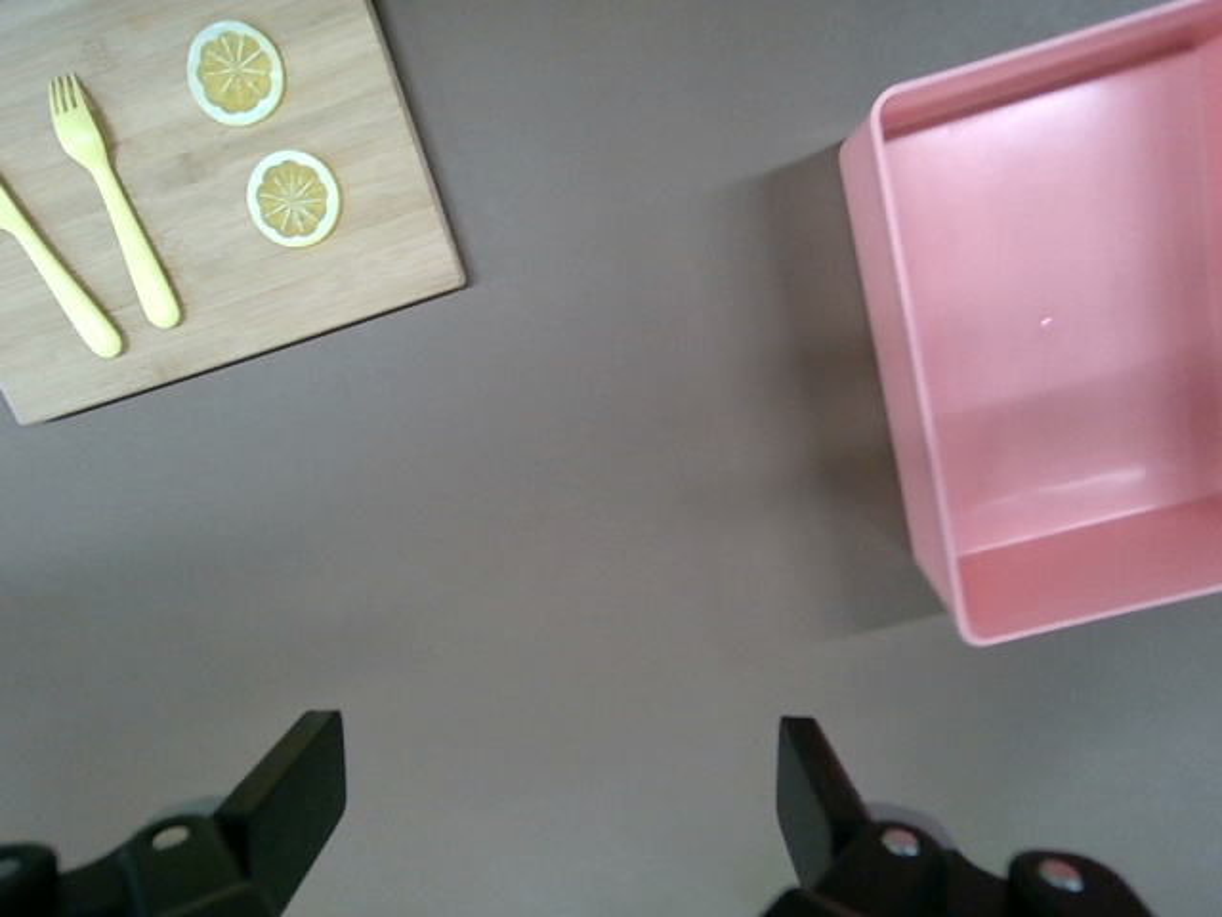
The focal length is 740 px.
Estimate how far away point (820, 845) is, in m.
0.118
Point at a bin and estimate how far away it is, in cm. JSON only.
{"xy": [1051, 344], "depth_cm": 49.4}
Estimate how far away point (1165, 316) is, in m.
0.487
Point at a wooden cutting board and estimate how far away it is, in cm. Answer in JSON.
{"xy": [209, 211], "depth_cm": 47.3}
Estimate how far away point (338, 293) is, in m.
0.486
